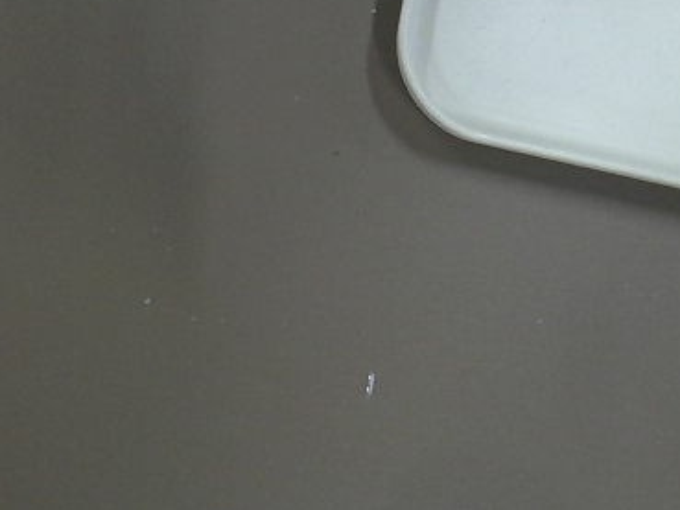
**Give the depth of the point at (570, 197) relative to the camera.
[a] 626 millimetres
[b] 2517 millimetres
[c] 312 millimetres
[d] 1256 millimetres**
c

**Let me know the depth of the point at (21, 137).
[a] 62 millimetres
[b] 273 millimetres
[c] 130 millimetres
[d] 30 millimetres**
b

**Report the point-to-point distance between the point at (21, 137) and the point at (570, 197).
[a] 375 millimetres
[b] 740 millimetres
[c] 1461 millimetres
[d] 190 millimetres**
d

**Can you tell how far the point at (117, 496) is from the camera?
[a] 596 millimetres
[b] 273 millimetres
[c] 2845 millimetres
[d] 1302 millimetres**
b

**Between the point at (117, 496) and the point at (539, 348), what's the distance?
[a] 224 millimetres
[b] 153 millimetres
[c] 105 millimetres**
b

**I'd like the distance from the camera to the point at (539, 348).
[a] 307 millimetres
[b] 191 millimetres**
a

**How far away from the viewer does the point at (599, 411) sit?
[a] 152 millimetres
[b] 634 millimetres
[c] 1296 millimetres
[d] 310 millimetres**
d

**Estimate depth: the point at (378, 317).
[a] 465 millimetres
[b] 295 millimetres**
b

